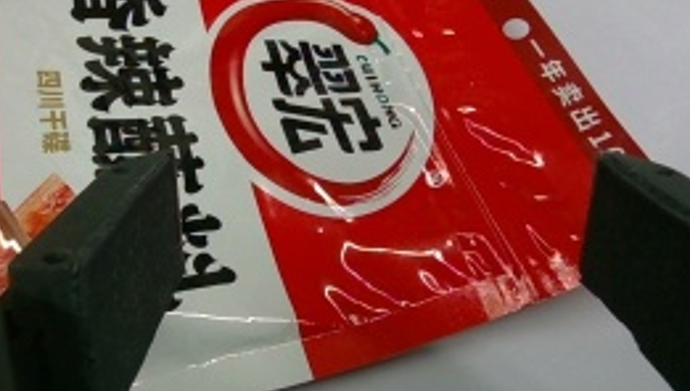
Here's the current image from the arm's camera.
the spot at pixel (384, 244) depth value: 14.6 centimetres.
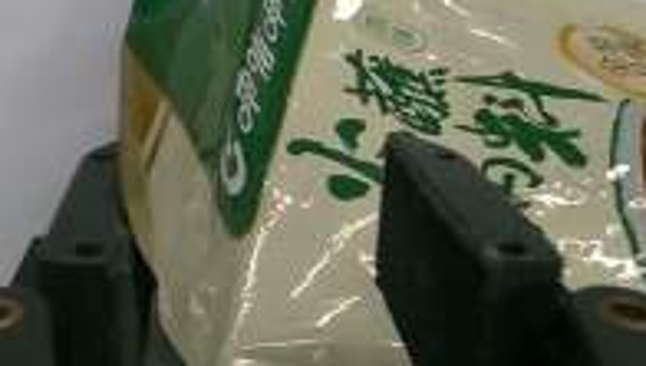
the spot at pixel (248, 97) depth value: 13.5 centimetres.
